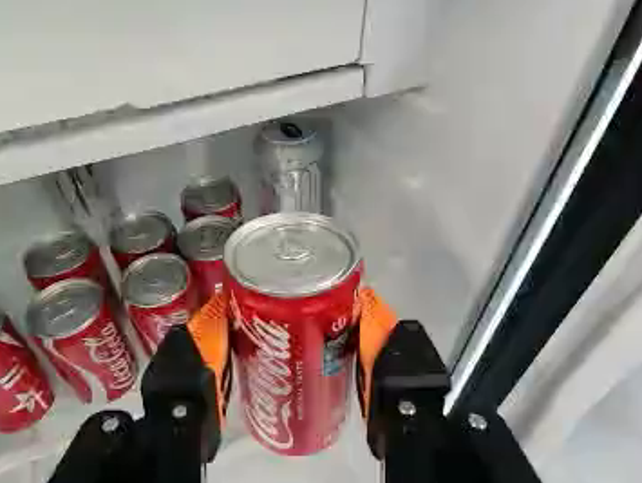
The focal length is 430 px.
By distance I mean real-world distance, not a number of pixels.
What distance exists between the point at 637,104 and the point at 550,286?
103 mm

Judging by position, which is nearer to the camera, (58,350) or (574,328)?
(574,328)

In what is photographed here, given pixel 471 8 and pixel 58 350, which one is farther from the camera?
pixel 58 350

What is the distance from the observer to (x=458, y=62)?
24.1 cm

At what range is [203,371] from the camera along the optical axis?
0.447 feet

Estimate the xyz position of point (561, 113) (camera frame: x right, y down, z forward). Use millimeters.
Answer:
(109, -59, 203)

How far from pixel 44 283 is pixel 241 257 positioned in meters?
0.229

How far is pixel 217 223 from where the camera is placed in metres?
0.359

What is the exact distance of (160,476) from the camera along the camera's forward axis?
106 mm

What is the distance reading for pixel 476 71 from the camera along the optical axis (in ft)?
0.763

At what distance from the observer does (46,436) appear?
13.04 inches

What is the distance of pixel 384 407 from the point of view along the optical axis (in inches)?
5.13

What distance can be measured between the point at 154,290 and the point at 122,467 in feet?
0.683

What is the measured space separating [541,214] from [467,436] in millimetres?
154

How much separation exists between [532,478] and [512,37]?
187mm

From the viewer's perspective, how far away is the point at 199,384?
0.131 meters

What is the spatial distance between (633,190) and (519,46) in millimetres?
82

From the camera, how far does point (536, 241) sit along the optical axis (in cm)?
24.5

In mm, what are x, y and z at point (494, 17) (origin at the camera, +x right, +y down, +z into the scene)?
(84, -109, 213)

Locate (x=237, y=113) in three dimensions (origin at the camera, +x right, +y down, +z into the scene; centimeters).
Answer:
(-4.4, -6.8, 22.7)
